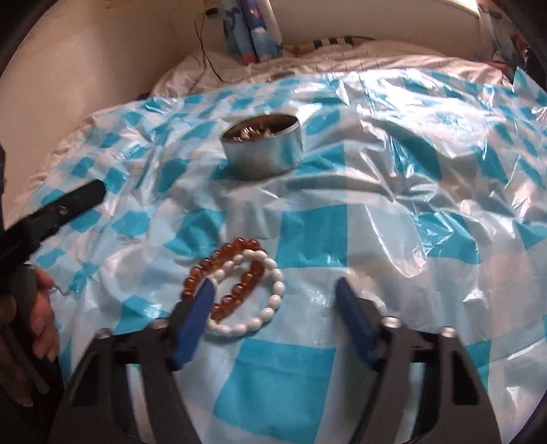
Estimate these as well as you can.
viewer distance to the checked plastic sheet located at column 393, row 205 (cm)	16.1
pixel of the round tin	column 263, row 150
distance from camera to the point at column 379, row 169 (cm)	18.7
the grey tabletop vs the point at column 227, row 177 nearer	not in frame
